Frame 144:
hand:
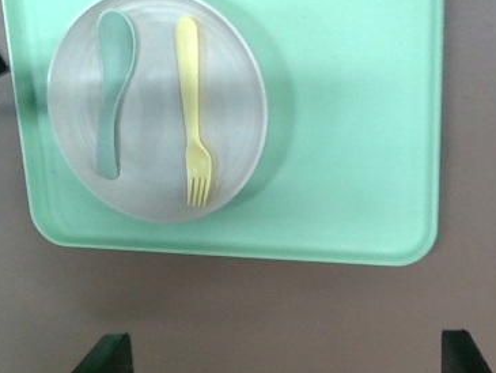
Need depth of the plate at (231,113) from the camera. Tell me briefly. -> Close to 17.8 inches.
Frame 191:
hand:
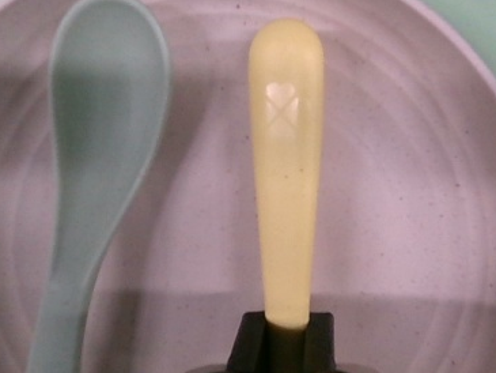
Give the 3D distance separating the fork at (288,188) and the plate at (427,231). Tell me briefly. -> ~2.5 inches
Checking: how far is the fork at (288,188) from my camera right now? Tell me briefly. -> Roughly 5.3 inches.
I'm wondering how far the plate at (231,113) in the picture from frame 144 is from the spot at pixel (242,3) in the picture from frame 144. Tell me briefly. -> Best guess: 3.6 inches.
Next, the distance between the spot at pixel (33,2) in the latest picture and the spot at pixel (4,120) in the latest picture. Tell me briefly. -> I'd say 1.5 inches.
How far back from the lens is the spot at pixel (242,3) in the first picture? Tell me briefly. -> It's about 16.7 inches away.
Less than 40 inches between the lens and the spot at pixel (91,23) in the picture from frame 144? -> yes
